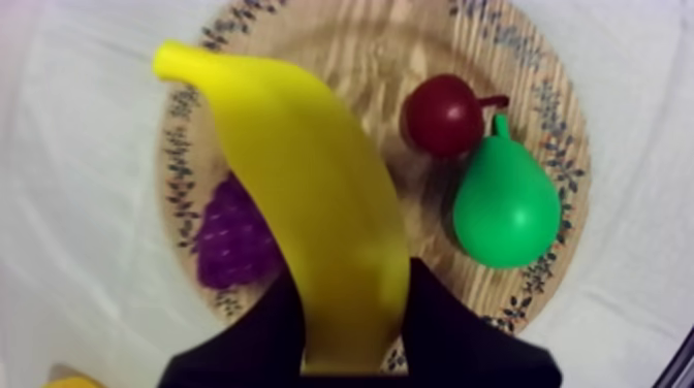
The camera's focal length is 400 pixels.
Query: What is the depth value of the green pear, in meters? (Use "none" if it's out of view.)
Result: approximately 0.214 meters
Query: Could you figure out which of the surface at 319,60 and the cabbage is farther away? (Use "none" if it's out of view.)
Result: none
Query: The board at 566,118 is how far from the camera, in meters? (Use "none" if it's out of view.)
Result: approximately 0.245 meters
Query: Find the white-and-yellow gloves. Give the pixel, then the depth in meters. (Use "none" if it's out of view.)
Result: none
